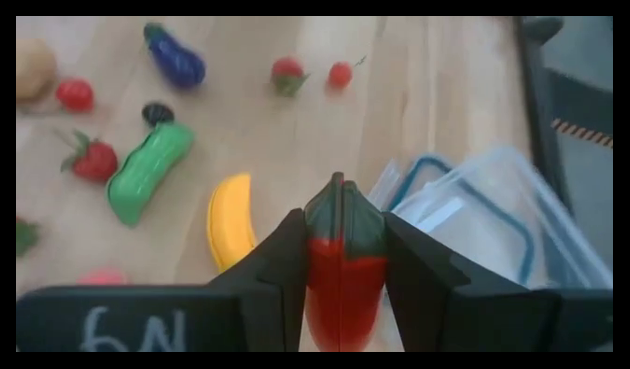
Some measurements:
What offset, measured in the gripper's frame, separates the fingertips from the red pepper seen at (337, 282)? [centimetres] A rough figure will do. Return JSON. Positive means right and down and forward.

{"right_cm": 0, "down_cm": 0, "forward_cm": -3}

